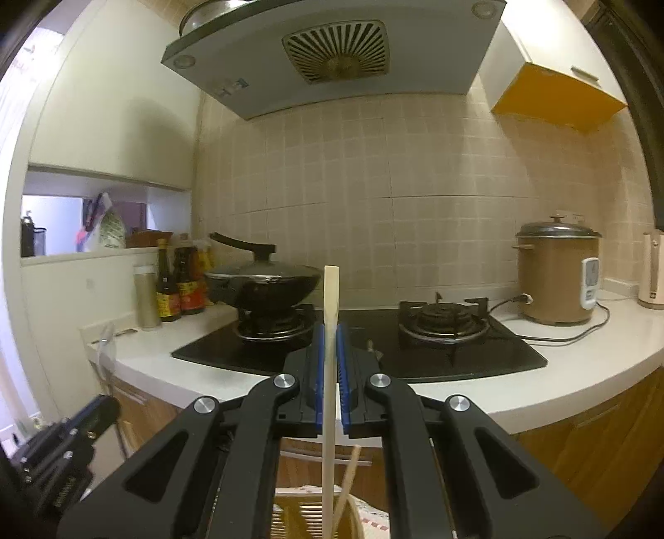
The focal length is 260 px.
I want to know how far the black hob at column 415, row 353 is from the camera. Answer in millimeters.
435 millimetres.
From where this photo was taken, how far away is the surface at column 491, row 391 in millimeters?
272 millimetres.
So how far away from us is the lidded wok at column 262, row 282 in this picture in millimeters?
480 millimetres.
What distance separates the pale wooden chopstick at column 331, row 294 from the camera in millimeters?
136 millimetres.
Which is closer: the range hood at column 332, row 54, the surface at column 135, row 216?
The range hood at column 332, row 54.
distance camera the surface at column 247, row 340
Answer in millimeters.
548 millimetres.
From where this photo was taken, how far away is the surface at column 218, row 256 in millimeters?
965 millimetres.
What distance separates the surface at column 354, row 235 from the camera in millimeters?
845 millimetres.
